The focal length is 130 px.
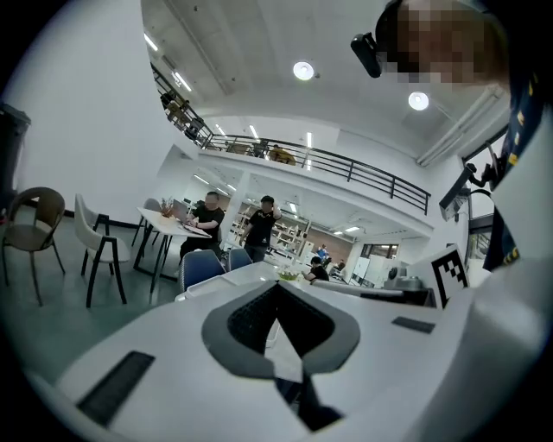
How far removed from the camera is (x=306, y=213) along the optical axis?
5492mm

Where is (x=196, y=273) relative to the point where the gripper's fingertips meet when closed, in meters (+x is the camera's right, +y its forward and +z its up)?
(-0.446, 0.520, -0.247)

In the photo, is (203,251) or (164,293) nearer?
(203,251)

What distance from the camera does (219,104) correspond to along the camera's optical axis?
12.218 feet

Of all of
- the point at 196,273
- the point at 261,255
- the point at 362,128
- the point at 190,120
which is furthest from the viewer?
the point at 190,120

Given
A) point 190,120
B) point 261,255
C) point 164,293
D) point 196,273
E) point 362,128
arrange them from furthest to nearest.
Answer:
point 190,120 > point 362,128 > point 261,255 > point 164,293 > point 196,273

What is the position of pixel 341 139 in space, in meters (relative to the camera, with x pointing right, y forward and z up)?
(2.003, 3.346, 2.425)

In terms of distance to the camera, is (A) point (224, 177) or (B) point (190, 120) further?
(A) point (224, 177)

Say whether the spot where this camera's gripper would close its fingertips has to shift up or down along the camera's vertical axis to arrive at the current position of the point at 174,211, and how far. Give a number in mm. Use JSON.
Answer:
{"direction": "up", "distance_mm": 151}

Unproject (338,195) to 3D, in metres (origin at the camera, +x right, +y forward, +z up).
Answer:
(1.489, 2.900, 0.565)

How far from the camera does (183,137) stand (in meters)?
3.149

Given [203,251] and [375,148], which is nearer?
[203,251]

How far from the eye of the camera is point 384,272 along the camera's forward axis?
317.4 cm

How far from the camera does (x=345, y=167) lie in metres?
3.112

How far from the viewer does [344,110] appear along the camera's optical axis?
8.450ft

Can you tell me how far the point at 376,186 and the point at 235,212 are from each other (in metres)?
3.805

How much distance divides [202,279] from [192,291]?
0.743 ft

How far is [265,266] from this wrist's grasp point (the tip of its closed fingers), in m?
1.255

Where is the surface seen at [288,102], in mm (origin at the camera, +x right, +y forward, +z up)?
(363, 3012, 3386)

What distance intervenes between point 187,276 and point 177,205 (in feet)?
3.707

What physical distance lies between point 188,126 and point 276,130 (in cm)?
313.1

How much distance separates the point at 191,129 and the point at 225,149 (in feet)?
4.868

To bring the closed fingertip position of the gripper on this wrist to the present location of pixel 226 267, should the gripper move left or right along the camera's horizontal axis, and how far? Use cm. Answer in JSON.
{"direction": "left", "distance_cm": 39.7}

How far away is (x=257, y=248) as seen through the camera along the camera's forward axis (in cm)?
199.9

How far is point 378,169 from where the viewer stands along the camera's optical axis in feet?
9.381

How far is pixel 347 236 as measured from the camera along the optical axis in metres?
5.704

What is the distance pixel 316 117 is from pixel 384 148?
89.95 inches
